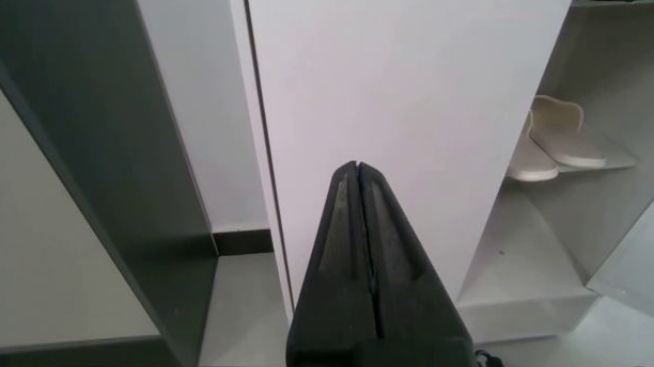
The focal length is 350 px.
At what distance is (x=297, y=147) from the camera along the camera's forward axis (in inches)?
12.01

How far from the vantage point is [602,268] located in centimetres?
48.3

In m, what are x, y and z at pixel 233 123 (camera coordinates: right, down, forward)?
(-0.153, -0.099, 0.572)

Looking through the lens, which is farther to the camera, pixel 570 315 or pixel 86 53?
pixel 570 315

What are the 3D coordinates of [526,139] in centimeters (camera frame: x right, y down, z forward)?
(26.5, -5.9, 45.9)

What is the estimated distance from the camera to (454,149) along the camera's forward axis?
1.048 ft

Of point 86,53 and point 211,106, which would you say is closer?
point 86,53

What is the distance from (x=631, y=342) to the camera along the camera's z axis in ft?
1.925

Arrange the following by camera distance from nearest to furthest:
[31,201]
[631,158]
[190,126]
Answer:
[31,201] → [631,158] → [190,126]

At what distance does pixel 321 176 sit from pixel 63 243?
0.278 m

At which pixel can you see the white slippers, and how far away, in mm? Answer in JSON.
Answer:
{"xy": [566, 137], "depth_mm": 457}

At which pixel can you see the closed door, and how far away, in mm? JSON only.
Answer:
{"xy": [404, 110], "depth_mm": 290}

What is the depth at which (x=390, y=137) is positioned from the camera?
30.5 centimetres

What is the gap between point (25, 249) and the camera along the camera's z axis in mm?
357

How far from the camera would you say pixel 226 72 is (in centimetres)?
52.0

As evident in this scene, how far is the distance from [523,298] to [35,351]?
0.696 meters

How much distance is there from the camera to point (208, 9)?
0.466m

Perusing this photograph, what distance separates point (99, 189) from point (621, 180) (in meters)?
0.629

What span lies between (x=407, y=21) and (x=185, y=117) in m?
0.422
